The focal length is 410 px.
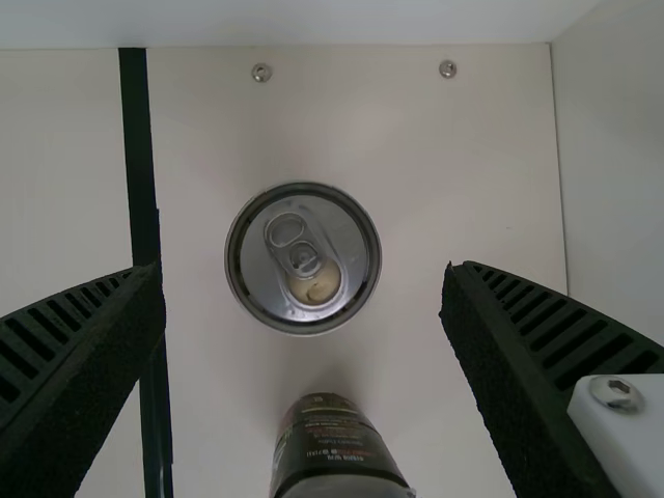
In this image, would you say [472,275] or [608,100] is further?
[608,100]

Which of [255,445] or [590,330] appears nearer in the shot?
[590,330]

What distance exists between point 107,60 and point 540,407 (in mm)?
329

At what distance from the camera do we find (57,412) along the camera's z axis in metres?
0.066

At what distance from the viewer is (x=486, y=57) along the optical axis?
1.020 feet

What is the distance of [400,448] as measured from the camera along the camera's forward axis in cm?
29.8

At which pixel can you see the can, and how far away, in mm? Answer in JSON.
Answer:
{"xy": [304, 260], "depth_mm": 143}

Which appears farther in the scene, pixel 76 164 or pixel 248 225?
pixel 76 164

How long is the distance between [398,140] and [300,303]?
19.6 cm

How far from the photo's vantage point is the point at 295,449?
0.663 ft

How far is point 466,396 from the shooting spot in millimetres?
304

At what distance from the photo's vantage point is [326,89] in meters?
0.297

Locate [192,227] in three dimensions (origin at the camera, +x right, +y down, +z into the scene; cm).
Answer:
(-9.8, -1.5, 28.6)

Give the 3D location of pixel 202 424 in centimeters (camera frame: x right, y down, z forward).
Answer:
(-9.1, 12.3, 28.4)

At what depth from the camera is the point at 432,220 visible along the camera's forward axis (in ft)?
0.997

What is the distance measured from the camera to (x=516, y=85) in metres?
0.313

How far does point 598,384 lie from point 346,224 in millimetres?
94

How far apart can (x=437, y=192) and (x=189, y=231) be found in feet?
0.598
